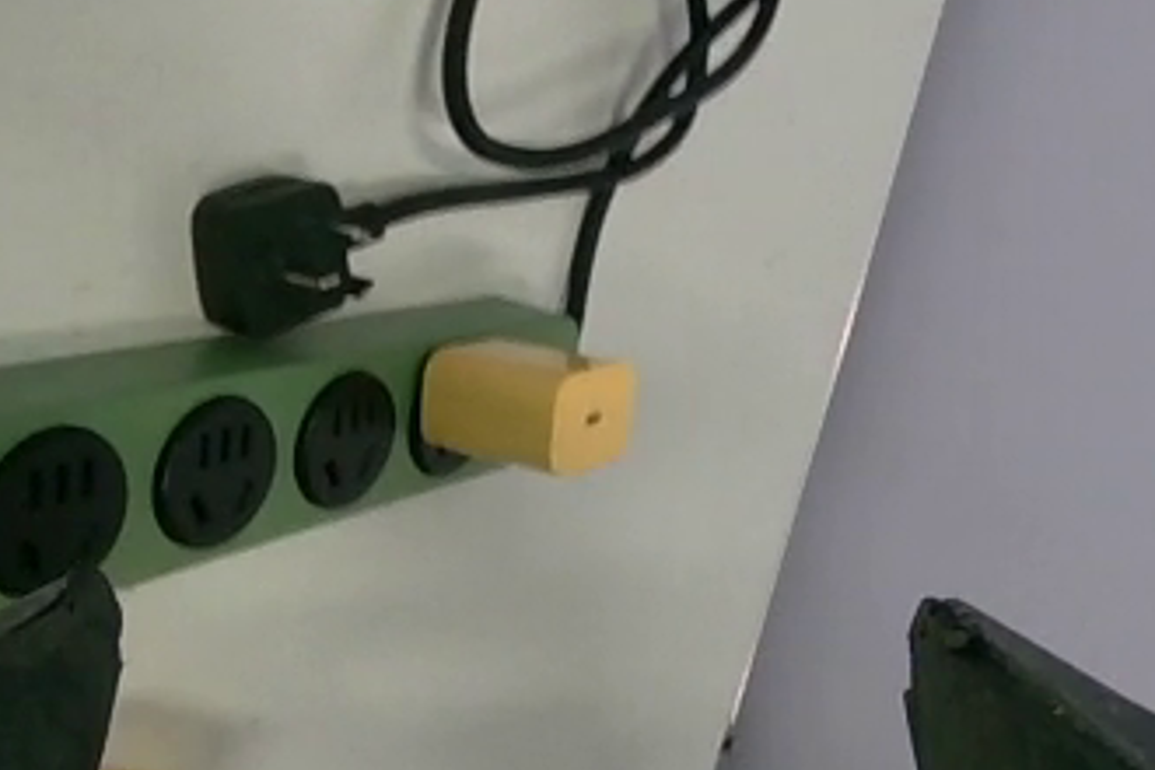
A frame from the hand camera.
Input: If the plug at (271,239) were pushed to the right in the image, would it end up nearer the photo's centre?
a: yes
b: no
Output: a
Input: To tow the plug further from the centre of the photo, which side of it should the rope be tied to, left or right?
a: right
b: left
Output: b
